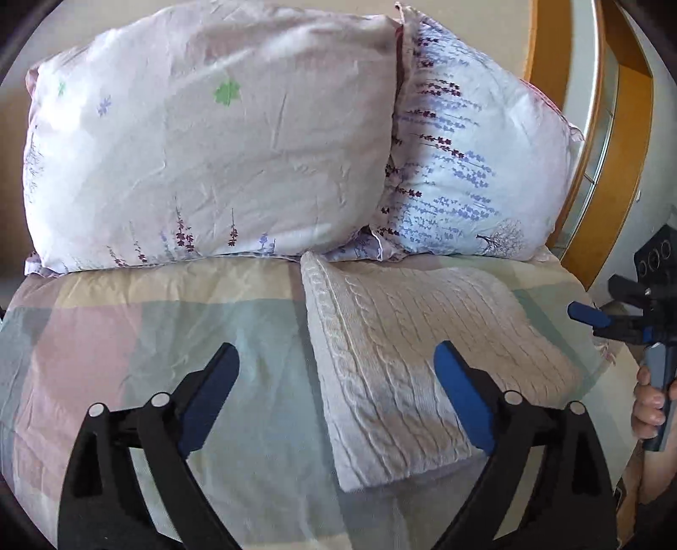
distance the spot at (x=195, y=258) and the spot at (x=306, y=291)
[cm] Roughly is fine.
15
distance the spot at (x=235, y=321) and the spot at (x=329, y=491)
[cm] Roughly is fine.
18
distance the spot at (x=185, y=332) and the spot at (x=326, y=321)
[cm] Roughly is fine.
14
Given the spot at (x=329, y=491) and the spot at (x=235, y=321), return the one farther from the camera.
spot at (x=235, y=321)
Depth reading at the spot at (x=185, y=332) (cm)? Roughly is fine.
22
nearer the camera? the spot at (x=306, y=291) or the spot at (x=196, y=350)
spot at (x=196, y=350)
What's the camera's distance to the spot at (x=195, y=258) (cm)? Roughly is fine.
29
